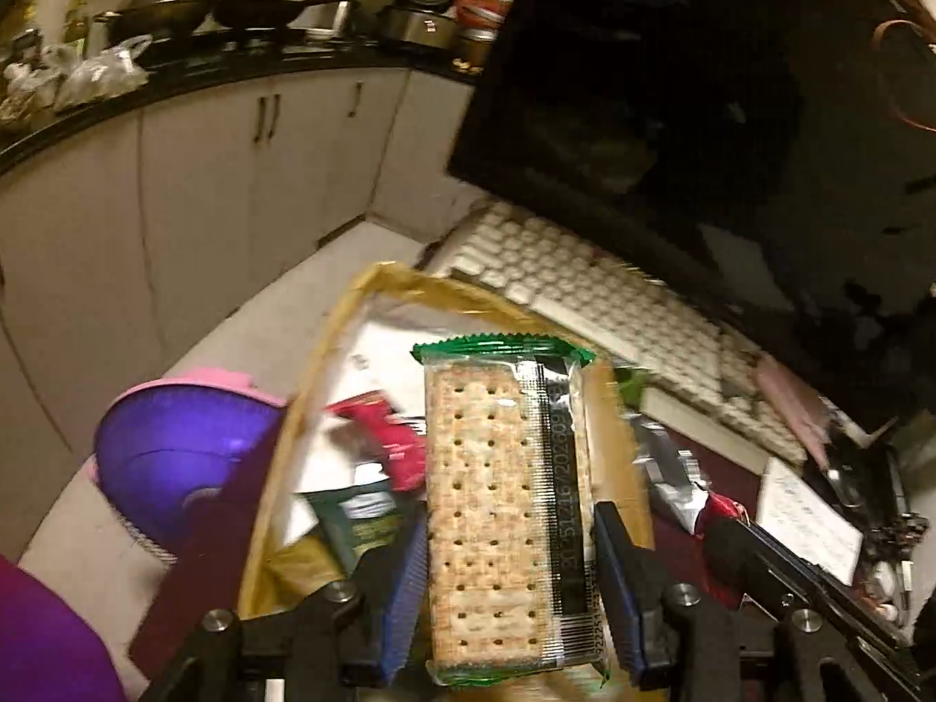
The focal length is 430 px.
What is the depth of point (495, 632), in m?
0.100
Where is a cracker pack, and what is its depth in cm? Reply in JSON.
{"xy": [509, 504], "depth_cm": 11.2}
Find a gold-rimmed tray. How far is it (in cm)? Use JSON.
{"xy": [306, 393], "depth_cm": 17.1}
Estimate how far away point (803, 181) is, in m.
0.296
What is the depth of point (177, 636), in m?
0.120
